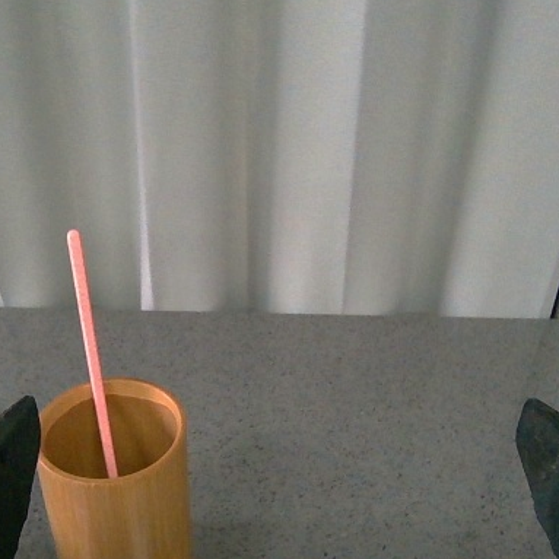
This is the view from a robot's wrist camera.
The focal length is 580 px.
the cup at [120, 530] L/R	Left
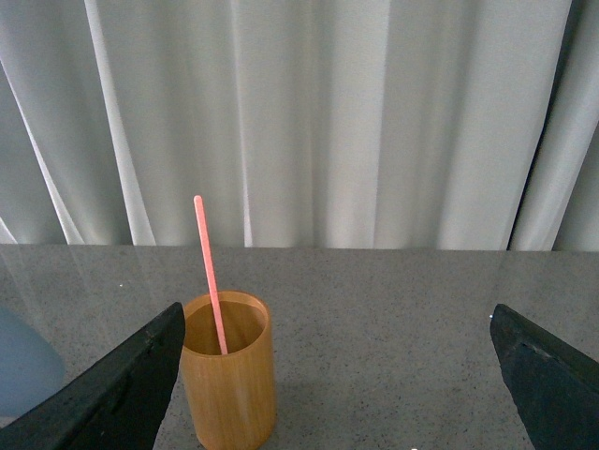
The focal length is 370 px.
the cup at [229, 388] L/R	Left
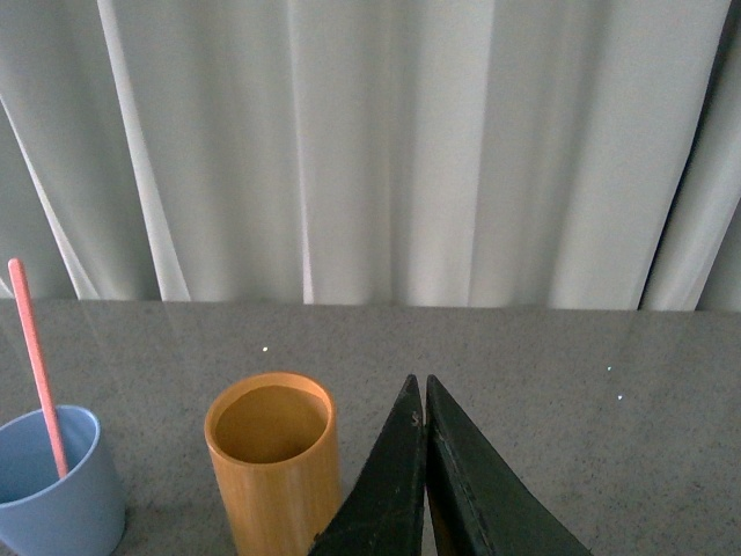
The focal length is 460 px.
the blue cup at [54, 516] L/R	Left
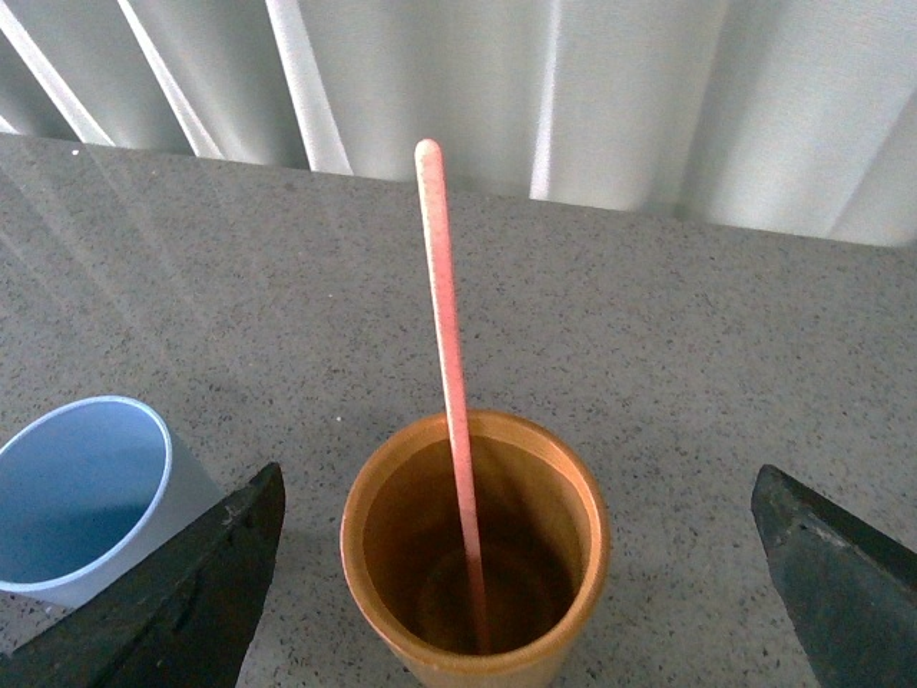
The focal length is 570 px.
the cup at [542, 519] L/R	Right
